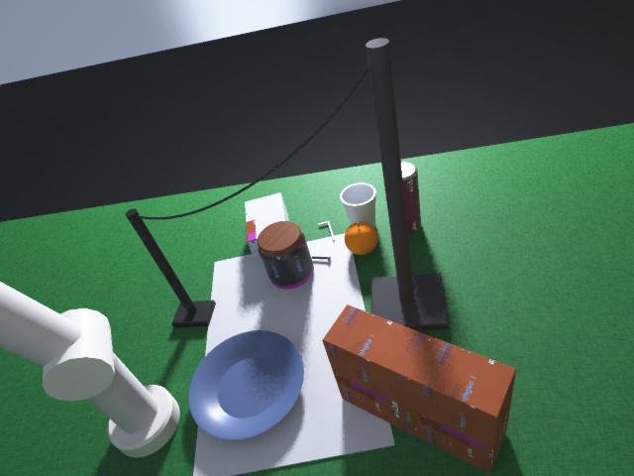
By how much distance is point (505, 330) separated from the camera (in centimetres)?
69.5

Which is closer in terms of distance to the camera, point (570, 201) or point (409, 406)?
point (409, 406)

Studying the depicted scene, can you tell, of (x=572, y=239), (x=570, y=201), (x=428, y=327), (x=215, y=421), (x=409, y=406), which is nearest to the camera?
(x=409, y=406)

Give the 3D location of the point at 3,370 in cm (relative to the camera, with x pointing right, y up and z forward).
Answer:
(-57.5, -24.2, 84.6)

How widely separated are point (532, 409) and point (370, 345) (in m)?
0.24

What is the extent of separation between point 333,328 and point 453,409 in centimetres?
16.5

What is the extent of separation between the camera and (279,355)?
2.397 feet

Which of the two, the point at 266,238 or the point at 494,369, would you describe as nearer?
the point at 494,369

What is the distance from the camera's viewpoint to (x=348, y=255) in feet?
2.87

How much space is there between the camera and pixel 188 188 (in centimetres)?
286.6

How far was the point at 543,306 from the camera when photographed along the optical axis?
71.1 centimetres

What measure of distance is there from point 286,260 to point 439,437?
0.36m

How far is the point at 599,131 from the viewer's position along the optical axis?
39.12 inches

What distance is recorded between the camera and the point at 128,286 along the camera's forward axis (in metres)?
0.94

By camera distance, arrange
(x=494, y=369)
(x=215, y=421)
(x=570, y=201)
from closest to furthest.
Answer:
(x=494, y=369), (x=215, y=421), (x=570, y=201)

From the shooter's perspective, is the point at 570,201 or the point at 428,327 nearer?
the point at 428,327

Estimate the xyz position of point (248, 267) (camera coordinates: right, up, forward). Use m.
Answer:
(-0.135, -0.058, 0.908)

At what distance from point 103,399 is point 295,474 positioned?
10.53 inches

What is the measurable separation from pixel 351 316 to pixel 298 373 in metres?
0.17

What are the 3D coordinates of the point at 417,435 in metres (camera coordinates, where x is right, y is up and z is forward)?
(0.131, -0.257, 0.601)

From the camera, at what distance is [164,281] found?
0.93 metres

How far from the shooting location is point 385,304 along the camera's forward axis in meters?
0.76

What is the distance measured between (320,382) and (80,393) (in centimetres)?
32.2
